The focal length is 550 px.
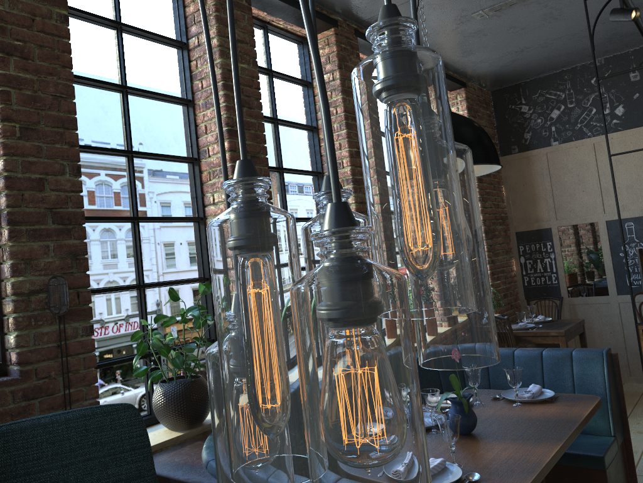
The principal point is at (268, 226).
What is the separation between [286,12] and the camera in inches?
146

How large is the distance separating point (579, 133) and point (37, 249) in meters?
5.71

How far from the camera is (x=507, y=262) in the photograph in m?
6.12

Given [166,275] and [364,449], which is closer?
[364,449]

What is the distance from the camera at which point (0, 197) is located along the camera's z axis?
2.10 m

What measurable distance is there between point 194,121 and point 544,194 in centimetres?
453

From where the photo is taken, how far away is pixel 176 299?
9.18 ft

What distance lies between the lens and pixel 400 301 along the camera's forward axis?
0.35 m

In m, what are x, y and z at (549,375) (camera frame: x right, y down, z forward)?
(1.73, 0.91, 3.40)

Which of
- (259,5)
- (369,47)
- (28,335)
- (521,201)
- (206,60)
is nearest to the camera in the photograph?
(28,335)

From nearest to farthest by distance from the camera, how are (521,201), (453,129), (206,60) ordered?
(453,129) < (206,60) < (521,201)

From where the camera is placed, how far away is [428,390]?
268cm

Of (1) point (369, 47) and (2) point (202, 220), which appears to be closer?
(2) point (202, 220)

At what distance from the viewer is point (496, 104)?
253 inches

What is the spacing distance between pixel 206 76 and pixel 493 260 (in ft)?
13.0

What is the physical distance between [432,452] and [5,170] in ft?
6.81

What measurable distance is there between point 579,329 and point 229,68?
418 cm

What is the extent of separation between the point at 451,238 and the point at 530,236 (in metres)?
6.39

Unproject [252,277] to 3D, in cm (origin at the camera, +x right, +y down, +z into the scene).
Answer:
(-1, 4, 44)

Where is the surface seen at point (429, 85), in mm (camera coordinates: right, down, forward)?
(128, -113, 442)

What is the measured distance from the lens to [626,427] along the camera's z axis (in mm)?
3292

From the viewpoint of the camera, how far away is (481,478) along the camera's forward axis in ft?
6.67

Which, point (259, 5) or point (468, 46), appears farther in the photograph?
point (468, 46)
